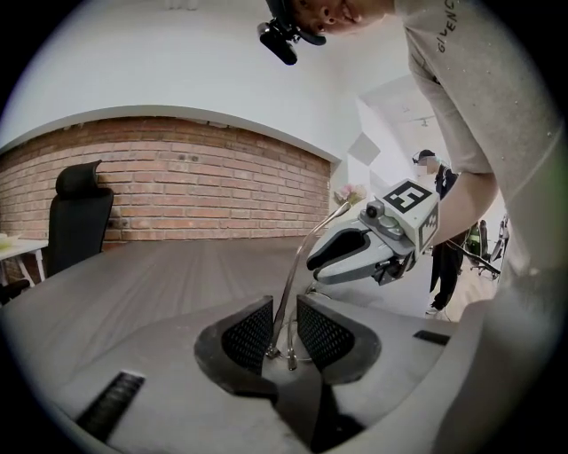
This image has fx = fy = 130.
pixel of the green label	not in this picture
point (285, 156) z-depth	92.4 cm
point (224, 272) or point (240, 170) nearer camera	point (224, 272)
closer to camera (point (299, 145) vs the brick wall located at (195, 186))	the brick wall located at (195, 186)
